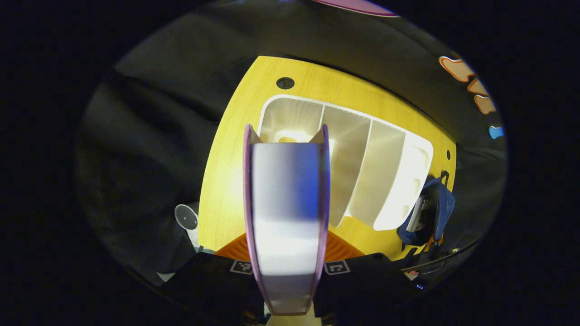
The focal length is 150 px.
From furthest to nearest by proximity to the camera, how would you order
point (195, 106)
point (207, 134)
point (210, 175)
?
point (207, 134)
point (195, 106)
point (210, 175)

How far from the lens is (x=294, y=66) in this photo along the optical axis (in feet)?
1.207

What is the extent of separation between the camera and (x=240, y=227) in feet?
1.192

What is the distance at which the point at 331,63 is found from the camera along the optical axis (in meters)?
0.325

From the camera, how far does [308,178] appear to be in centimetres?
6.4

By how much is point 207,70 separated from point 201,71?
0.022 meters

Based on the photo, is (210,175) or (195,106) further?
(195,106)

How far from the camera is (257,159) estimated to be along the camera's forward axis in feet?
0.208

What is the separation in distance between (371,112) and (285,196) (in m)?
0.464

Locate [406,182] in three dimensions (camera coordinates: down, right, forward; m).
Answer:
(0.037, 0.233, 0.221)

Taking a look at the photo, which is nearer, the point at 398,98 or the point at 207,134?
the point at 398,98

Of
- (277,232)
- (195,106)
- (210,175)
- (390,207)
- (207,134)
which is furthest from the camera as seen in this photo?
(207,134)

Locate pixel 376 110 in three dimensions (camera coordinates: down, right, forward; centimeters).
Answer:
(-20.7, 28.1, 38.3)

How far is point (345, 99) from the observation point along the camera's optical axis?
0.377 metres

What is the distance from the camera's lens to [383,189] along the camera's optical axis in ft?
0.802

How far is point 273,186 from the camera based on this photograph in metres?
0.063

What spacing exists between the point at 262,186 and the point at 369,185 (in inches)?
12.45

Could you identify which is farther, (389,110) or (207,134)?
(207,134)

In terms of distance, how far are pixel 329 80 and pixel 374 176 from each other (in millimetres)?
353

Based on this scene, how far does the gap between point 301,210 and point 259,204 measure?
0.063ft

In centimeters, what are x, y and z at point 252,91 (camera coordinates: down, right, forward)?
(-24.7, -11.1, 36.4)

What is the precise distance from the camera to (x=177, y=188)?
65.7 centimetres

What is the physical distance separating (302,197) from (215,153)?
0.370 meters
